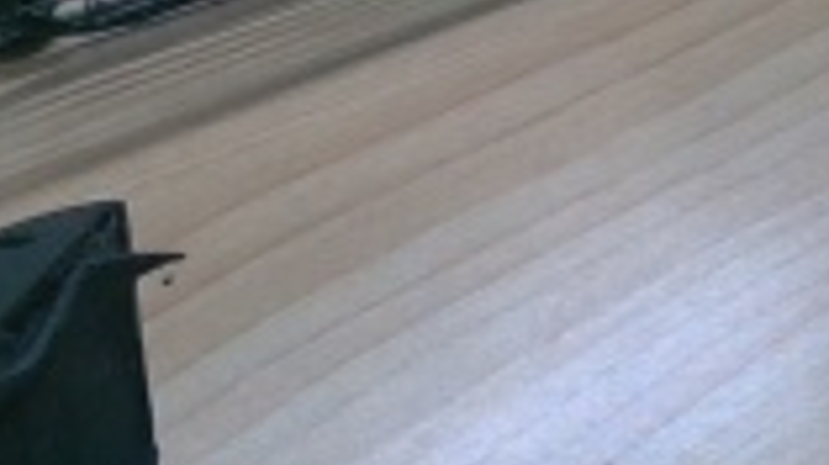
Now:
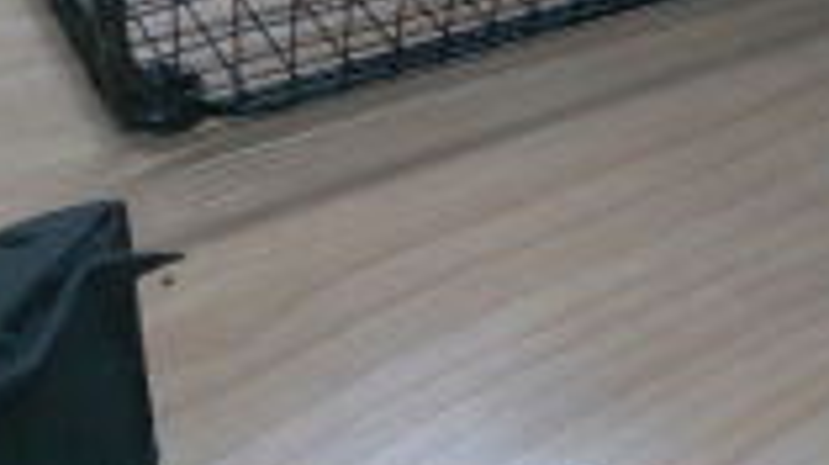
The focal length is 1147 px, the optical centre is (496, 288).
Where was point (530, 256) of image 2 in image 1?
[443, 176]
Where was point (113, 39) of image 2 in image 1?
out of view
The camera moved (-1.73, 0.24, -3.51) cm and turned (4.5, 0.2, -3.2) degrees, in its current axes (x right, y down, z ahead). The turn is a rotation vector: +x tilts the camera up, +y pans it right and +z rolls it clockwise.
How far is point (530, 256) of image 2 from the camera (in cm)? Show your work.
Match in image 1: (443, 176)
Lens distortion: small
With the camera's turn undone = (443, 176) rotated by (-4.5, -0.2, 3.2) degrees = (443, 264)
Shift in x = 443 - 530 = -87 px
Pixels from centre = 443 - 496 = -53 px
Depth = (focal length * move right - pixels from centre * move ahead) / shift = (1147 * (-1.73) - (-53) * (-3.51)) / (-87) = (-1984.31 - 186.03) / (-87) = -2170.34 / (-87) = 24.9 cm
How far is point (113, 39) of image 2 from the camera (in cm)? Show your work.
Match in image 1: out of view, so can't triangulate
Estimated depth: about 22.2 cm
